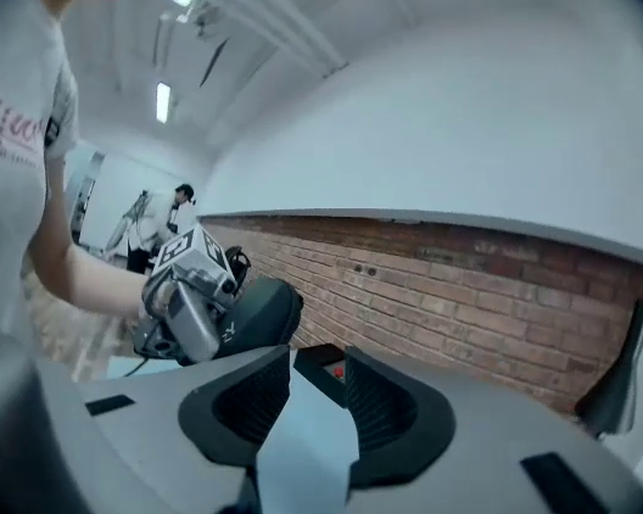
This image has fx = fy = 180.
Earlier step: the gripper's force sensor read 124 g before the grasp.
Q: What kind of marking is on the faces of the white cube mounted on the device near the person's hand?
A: Black-and-white square marker patterns
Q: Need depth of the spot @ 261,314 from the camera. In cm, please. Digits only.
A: 14.1
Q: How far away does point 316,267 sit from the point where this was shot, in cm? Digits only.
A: 100.4
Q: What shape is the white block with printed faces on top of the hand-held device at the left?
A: It is shaped like a cube.
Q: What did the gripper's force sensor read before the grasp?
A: 124 g
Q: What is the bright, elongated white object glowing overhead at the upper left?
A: A ceiling light
